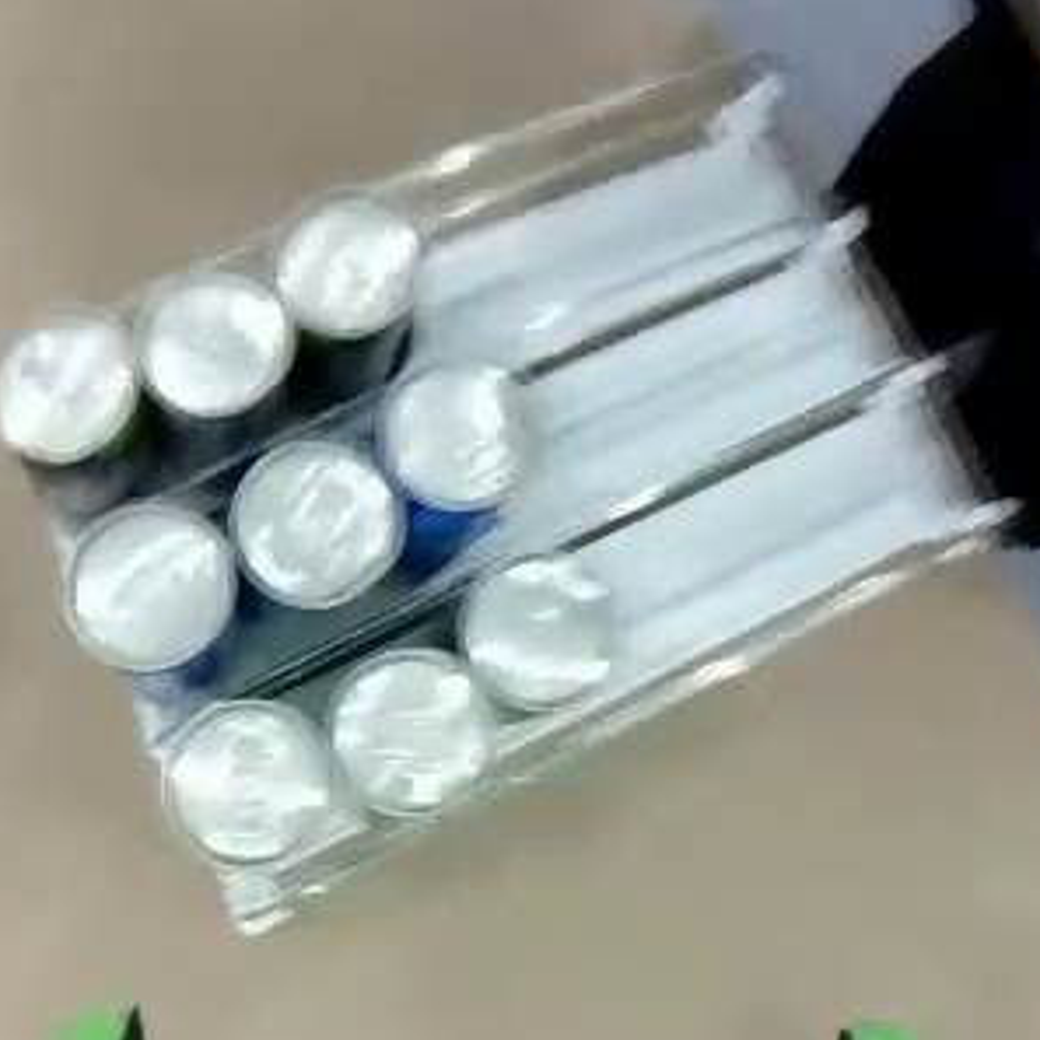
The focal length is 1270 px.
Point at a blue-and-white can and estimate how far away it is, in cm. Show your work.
Pixel: (449, 428)
Edge pixels: (388, 472), (530, 453)
Apparent size = sqrt((530 - 388)^2 + (472 - 453)^2) = 143 px
True size: about 4.6 cm
Distance from the camera = focal length * true size / apparent size = 1270 * 4.6 / 143 = 40.9 cm
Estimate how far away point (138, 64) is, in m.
0.529
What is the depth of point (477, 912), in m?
0.528
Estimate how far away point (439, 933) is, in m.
0.525
